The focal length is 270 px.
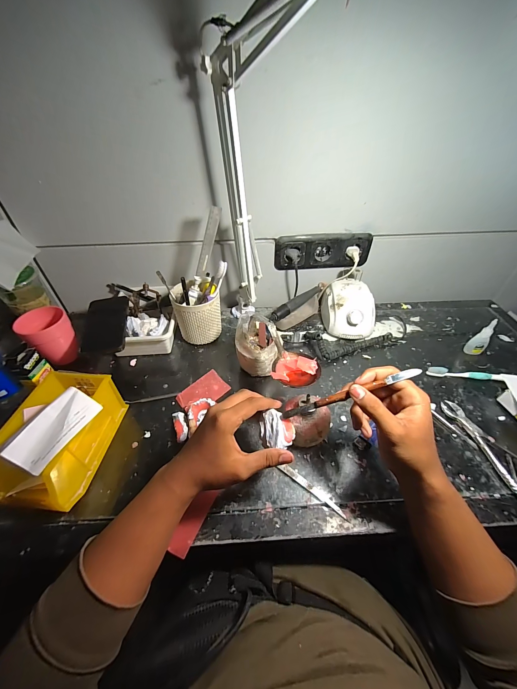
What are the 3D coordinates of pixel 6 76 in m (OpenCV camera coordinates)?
(-0.373, -0.397, 0.398)

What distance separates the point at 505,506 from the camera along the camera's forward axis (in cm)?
36.2

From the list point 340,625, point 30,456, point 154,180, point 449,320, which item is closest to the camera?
point 340,625

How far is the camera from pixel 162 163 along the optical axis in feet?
1.582

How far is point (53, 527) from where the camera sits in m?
0.343

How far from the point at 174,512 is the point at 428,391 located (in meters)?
0.468

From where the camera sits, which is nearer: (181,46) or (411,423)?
(411,423)

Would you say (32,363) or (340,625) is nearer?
(340,625)

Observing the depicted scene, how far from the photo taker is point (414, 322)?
638 mm

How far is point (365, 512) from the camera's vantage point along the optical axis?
14.13 inches

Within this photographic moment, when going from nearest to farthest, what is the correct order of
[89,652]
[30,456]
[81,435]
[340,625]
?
[89,652]
[340,625]
[30,456]
[81,435]

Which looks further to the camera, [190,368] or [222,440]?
[190,368]

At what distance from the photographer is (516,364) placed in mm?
531

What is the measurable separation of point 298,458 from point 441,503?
180mm

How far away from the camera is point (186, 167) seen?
0.488 m

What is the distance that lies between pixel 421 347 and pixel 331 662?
520 millimetres

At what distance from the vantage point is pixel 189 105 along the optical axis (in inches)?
16.92

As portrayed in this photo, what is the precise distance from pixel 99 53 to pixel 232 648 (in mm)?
779

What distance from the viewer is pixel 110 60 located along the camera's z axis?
396mm

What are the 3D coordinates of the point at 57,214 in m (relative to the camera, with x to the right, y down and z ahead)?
(-0.393, -0.254, 0.525)

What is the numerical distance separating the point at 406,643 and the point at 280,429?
0.940ft

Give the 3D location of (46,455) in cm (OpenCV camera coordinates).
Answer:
(-25.5, 13.3, 32.3)

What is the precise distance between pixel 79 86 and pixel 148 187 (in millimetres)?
154
